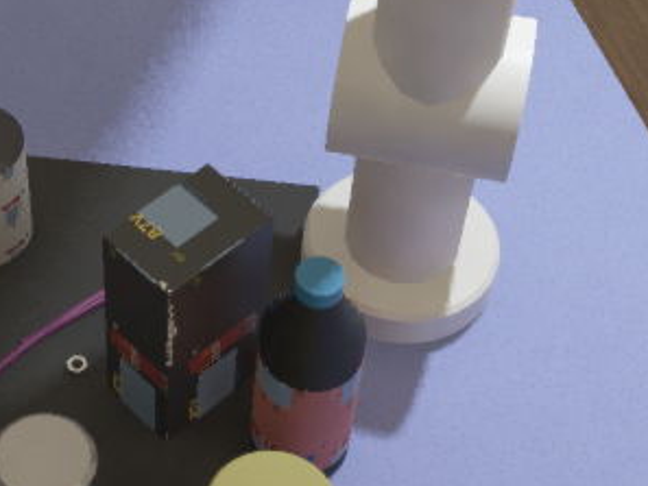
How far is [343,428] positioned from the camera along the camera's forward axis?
1123 mm

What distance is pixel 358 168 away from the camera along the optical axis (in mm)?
1172

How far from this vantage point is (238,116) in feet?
4.47

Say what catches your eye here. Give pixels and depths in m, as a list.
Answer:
- box [186,299]: 1.054 m

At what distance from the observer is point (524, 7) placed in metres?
1.46

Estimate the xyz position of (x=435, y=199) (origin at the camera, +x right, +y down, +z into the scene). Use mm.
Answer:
(74, -30, 1152)

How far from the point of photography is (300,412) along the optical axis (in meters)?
1.09

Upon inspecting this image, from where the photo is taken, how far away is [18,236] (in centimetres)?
123.6

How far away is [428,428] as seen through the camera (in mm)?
1196

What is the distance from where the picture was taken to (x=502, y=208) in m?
1.32
